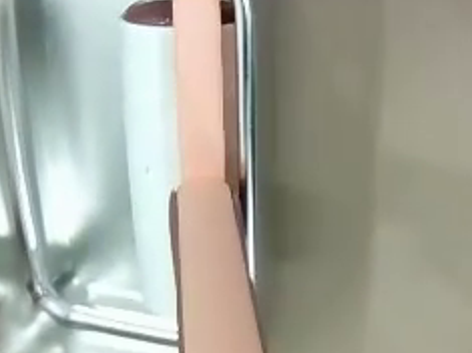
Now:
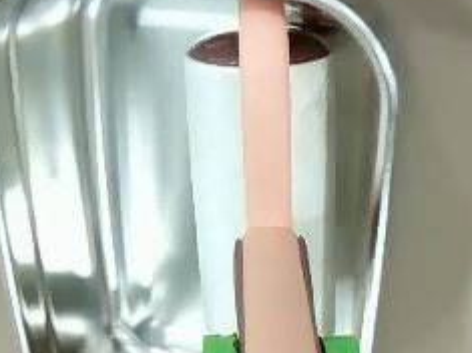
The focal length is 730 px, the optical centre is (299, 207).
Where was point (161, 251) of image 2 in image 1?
[81, 208]
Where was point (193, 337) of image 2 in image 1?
[120, 294]
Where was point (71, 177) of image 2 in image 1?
out of view
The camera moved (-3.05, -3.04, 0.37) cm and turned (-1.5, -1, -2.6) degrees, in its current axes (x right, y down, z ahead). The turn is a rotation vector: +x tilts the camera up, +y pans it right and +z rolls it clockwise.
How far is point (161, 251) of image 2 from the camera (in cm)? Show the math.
Same point in image 1: (81, 208)
Lens distortion: too large to triangulate
Estimated depth ≈ 28.2 cm
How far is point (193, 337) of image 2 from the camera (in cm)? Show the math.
Same point in image 1: (120, 294)
Lens distortion: too large to triangulate
Estimated depth ≈ 29.5 cm
